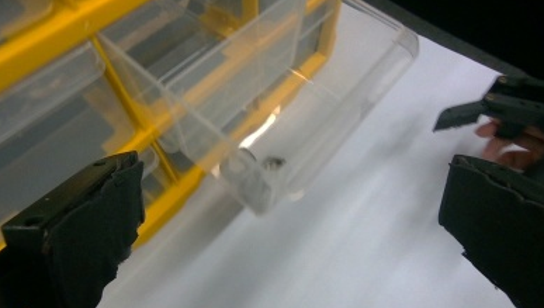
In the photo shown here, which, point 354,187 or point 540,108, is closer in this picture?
point 540,108

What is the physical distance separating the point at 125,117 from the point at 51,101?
0.196 feet

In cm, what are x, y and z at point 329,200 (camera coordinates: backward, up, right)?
(-32.3, -4.9, 6.0)

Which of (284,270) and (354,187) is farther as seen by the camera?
(354,187)

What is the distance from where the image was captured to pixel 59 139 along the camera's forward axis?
0.544 feet

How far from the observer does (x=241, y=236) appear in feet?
0.986

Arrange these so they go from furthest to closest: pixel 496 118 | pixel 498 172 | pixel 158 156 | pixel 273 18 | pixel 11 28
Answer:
1. pixel 496 118
2. pixel 158 156
3. pixel 273 18
4. pixel 11 28
5. pixel 498 172

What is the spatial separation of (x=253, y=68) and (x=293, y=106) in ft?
0.593

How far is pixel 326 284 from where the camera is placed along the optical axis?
0.283 metres

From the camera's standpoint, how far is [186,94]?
0.158m

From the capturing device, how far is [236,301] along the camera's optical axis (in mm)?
273

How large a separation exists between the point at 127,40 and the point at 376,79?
0.145 metres

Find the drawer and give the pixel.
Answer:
(331, 76)

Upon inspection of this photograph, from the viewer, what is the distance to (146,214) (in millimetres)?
281

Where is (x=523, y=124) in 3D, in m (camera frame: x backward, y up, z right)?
(-0.263, 0.025, 0.213)

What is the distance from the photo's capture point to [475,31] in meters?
1.181

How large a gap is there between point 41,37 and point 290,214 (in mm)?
248

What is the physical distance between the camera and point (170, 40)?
214 millimetres
